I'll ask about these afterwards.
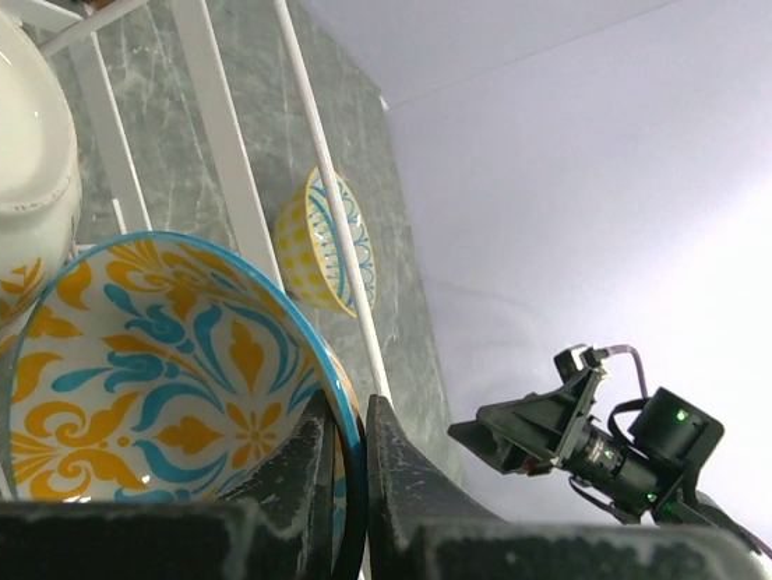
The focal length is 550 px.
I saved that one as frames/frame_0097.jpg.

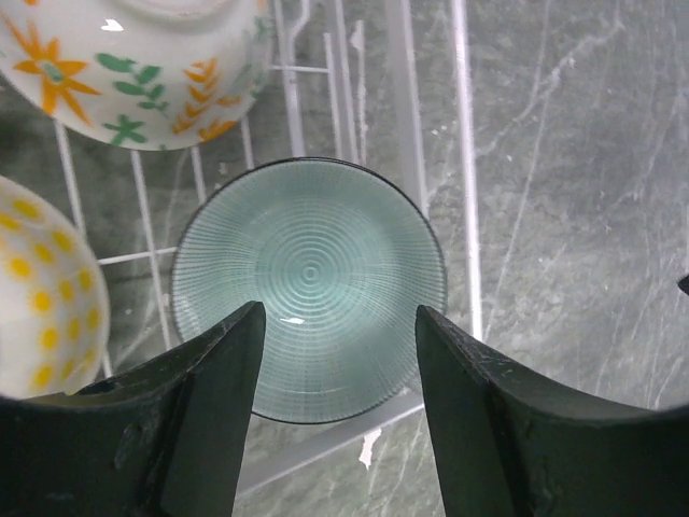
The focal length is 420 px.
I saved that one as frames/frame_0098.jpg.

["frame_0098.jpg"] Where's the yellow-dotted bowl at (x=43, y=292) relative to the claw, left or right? Pretty sure it's left.
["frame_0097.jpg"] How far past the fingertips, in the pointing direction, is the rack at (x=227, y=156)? That'd be 0.101 m.
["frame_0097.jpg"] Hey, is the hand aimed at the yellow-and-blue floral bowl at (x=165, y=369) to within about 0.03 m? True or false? False.
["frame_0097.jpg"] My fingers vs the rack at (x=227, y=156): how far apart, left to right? 0.051 m to the left, roughly.
